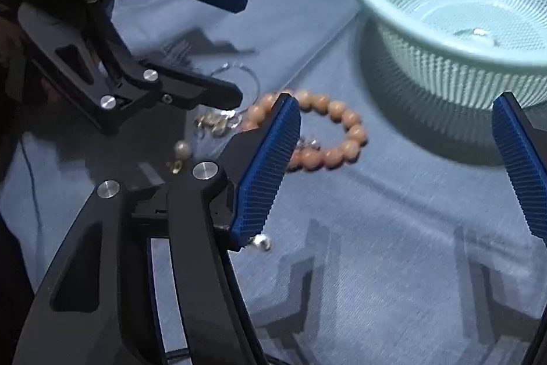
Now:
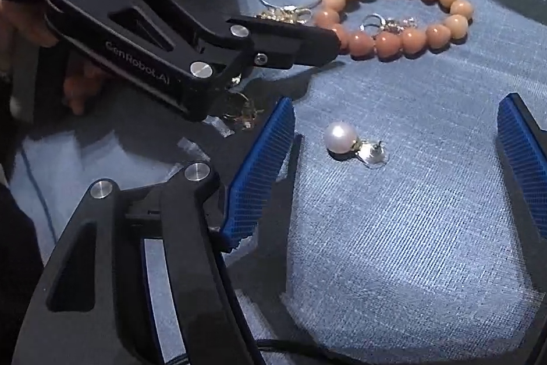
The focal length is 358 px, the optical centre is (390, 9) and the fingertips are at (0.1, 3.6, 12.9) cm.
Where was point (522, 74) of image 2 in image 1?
[395, 197]
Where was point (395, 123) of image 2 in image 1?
[283, 225]
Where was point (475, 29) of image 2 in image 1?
[367, 151]
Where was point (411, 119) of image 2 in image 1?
[295, 223]
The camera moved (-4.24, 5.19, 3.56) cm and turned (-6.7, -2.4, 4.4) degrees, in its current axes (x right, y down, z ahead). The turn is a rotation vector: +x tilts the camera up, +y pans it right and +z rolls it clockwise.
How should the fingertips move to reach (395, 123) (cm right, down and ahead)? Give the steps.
Match in image 1: (283, 225)
Lens distortion: too large to triangulate
Depth by eye ≈ 13.5 cm
Right of the camera ≈ 0.2 cm
Down from the camera ≈ 4.5 cm
From the fingertips = (right, down, depth) - fingertips = (0.2, 4.5, 13.5) - (0.1, 3.6, 12.9) = (0.1, 0.9, 0.6) cm
If I closed now, would that point be between the fingertips? yes
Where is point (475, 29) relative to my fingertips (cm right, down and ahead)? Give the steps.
Match in image 1: (367, 151)
Lens distortion: small
Without the rotation = (367, 151) rotated by (6.7, 2.4, -4.4) degrees = (392, 105)
Disparity in x = 392 - 475 = -83 px
Pixels from centre = 392 - 390 = 2 px
Depth = (focal length · move right - pixels from centre · move ahead) / disparity = (358 · (-4.24) - 2 · 3.56) / (-83) = (-1517.92 - 7.12) / (-83) = -1525.04 / (-83) = 18.4 cm
Right of the camera = (x - centre x) · depth / focal length = (475 - 390) · 18.4 / 358 = 4.4 cm
Down from the camera = (y - centre y) · depth / focal length = (29 - 9) · 18.4 / 358 = 1.0 cm
From the fingertips = (right, down, depth) - fingertips = (4.4, 1.0, 18.4) - (0.1, 3.6, 12.9) = (4.3, -2.6, 5.5) cm
If I closed now, would that point be between the fingertips? no
